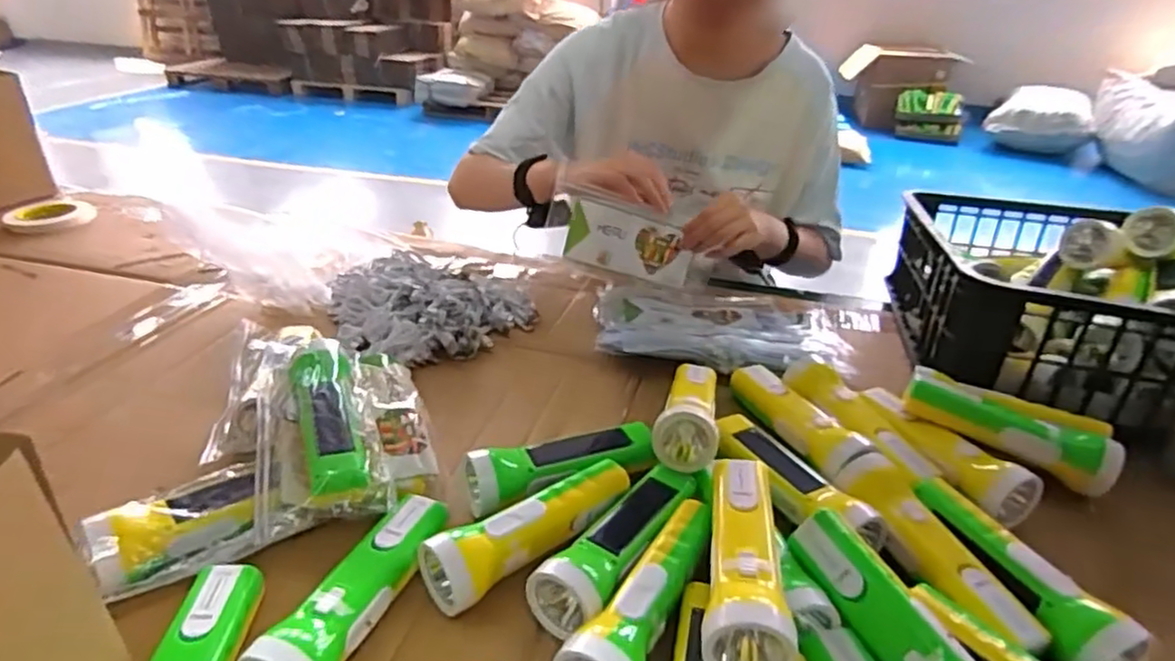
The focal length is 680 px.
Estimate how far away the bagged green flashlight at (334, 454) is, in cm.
57.9
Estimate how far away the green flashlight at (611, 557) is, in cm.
49.9
